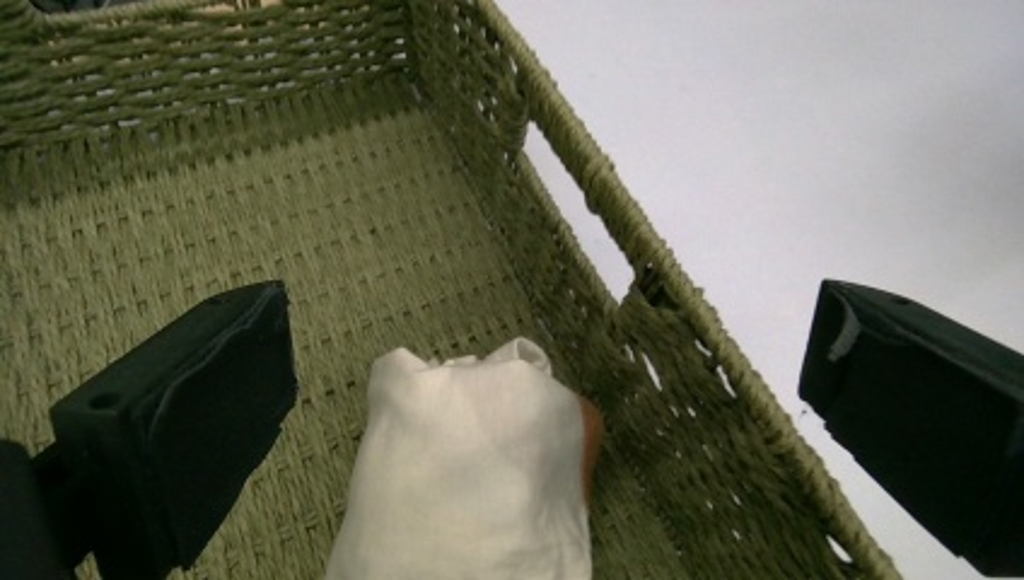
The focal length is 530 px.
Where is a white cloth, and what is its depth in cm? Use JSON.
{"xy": [467, 506], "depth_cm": 16.2}
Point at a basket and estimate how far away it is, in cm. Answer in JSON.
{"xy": [247, 143], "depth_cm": 29.3}
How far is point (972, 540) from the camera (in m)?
0.066
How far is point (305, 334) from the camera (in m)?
0.243
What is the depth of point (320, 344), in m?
0.242
